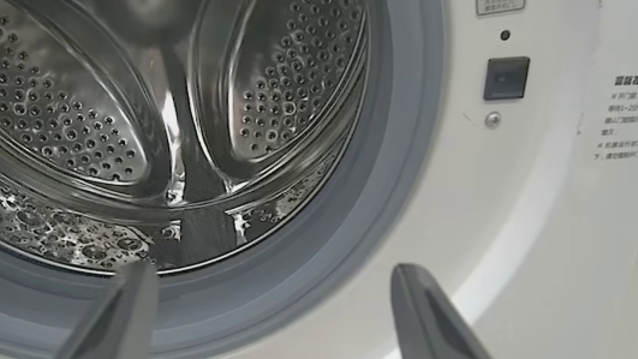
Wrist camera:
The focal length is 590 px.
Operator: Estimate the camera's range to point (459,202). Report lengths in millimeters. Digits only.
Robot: 307
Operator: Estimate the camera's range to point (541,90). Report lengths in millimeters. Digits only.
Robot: 281
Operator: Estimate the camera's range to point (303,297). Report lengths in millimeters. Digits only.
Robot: 329
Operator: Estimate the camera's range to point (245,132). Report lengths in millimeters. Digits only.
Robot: 663
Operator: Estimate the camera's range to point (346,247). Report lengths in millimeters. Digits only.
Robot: 314
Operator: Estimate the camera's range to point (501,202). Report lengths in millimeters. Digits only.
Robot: 305
